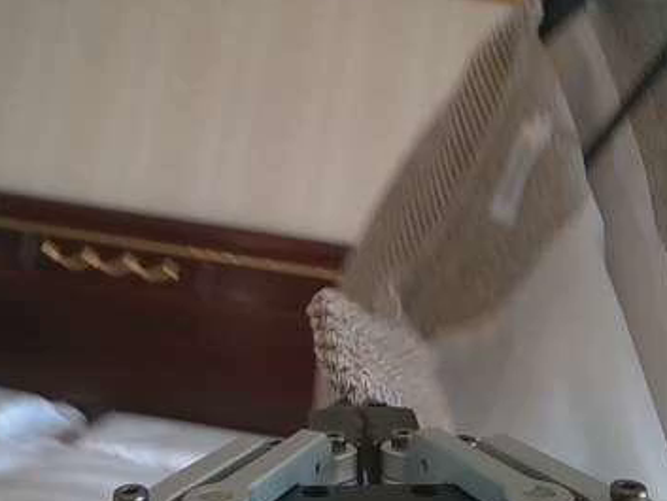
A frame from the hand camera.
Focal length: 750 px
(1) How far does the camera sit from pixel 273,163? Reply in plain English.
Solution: The camera is 6.7 feet from pixel 273,163.
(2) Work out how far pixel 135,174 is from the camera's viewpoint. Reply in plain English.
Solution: Somewhere near 6.7 feet.
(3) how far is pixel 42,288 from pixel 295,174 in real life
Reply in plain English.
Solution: ~2.4 feet
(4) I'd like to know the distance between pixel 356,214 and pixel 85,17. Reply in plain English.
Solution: Straight line: 3.1 feet.
